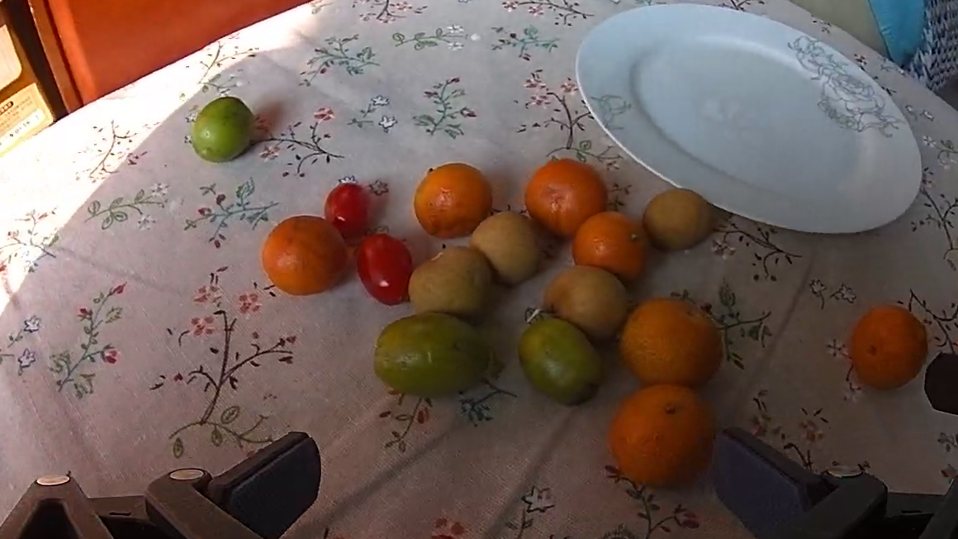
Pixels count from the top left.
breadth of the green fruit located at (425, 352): 2.7 centimetres
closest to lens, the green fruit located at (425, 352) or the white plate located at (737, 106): the green fruit
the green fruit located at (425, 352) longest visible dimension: 3.8 centimetres
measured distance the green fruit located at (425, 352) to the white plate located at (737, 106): 23.5 centimetres
